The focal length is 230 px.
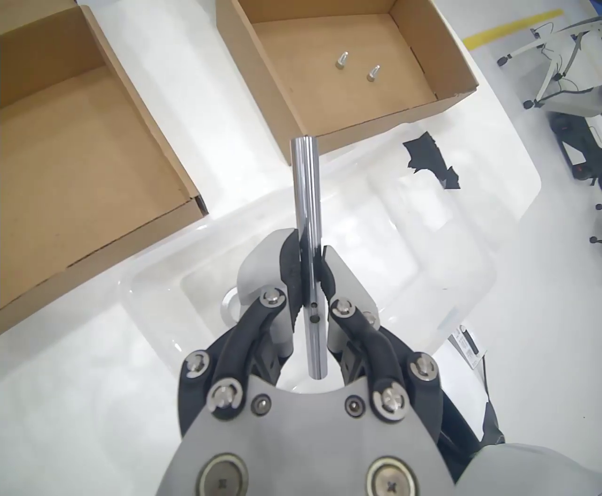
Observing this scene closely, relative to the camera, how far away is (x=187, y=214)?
212 mm

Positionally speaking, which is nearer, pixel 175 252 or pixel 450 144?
pixel 175 252

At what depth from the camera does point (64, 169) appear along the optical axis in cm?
20.9

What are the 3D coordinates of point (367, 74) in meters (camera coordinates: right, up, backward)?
(0.110, 0.278, -0.345)

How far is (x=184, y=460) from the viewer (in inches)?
1.95

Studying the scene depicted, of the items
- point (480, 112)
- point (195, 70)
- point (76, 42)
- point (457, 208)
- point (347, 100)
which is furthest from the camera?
point (480, 112)

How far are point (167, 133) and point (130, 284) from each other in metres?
0.173

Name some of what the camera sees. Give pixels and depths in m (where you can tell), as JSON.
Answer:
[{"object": "clear tray", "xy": [423, 244]}, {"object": "steel rod", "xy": [305, 188], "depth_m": 0.119}]

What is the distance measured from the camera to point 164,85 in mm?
254

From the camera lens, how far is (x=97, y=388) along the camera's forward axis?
0.201 m

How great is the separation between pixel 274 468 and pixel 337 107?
14.89 inches

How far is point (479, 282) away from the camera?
0.375 meters

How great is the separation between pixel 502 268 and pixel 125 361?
5.961ft

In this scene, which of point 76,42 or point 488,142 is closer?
point 76,42

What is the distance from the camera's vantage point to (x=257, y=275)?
4.08 inches

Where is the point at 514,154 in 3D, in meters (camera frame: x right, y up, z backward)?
(0.461, 0.204, -0.446)

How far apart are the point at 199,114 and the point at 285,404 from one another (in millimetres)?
311

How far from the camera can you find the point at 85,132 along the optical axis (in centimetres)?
21.8
